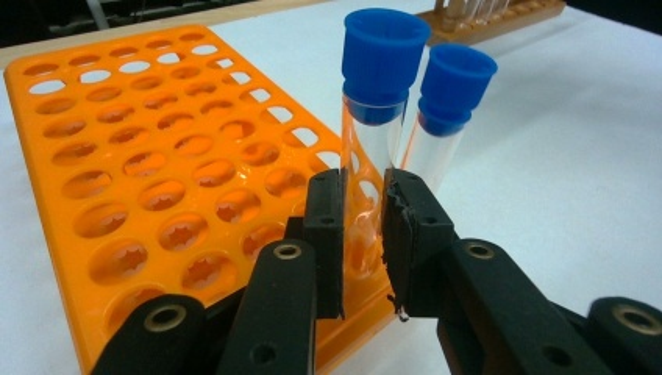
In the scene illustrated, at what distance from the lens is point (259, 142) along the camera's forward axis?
162 mm

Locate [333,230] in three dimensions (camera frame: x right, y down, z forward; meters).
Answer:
(0.000, 0.009, 0.075)

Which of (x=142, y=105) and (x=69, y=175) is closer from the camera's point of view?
(x=69, y=175)

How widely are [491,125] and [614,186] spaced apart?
0.297ft

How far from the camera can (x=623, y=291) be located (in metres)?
0.17

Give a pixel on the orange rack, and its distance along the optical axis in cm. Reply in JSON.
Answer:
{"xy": [141, 157], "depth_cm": 15.3}

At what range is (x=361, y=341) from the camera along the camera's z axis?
10.3 cm

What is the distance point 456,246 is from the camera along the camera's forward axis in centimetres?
7.3

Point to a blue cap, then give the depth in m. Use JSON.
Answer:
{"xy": [383, 71], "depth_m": 0.053}

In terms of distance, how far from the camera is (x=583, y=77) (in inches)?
13.14

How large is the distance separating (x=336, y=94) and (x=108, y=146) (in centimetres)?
17.8

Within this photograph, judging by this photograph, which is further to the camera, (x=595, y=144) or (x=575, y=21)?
(x=575, y=21)

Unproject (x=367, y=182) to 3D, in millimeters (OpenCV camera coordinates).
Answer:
(8, -1, 77)

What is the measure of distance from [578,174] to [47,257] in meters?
0.32

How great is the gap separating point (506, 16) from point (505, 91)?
153mm

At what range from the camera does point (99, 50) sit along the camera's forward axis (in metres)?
0.21

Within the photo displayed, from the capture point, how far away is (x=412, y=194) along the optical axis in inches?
3.33

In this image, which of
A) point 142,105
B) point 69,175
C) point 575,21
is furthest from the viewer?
point 575,21

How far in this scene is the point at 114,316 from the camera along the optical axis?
10.4 cm
